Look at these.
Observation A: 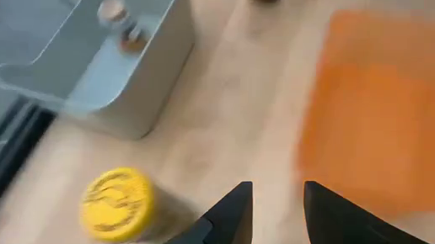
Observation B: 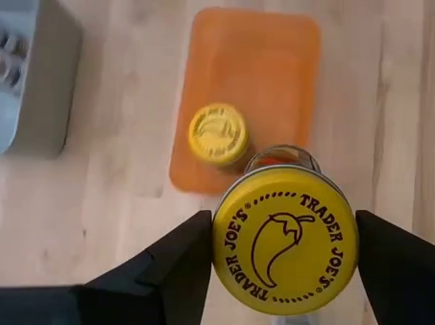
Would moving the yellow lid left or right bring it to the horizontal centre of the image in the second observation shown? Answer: Left.
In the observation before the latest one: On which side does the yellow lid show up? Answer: Left.
